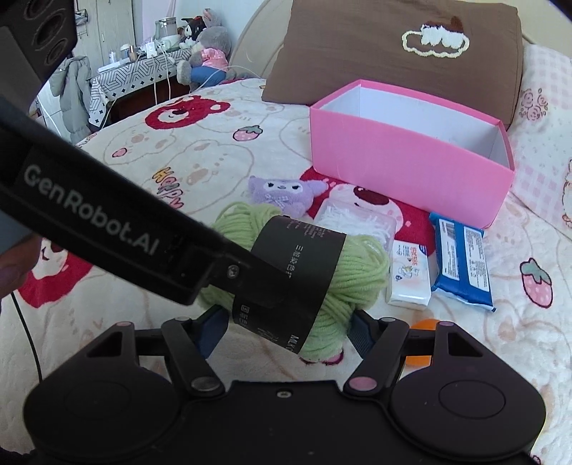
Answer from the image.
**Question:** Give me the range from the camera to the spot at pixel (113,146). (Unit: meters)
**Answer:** around 0.521 meters

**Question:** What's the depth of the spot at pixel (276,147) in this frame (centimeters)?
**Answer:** around 46.7 centimeters

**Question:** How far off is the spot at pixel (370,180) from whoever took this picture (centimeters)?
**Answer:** around 35.2 centimeters

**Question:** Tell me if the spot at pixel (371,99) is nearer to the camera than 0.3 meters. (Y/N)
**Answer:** N

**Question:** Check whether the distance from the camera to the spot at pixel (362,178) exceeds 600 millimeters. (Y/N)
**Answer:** N

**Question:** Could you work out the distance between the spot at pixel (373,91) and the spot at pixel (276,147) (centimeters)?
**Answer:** around 22.1 centimeters

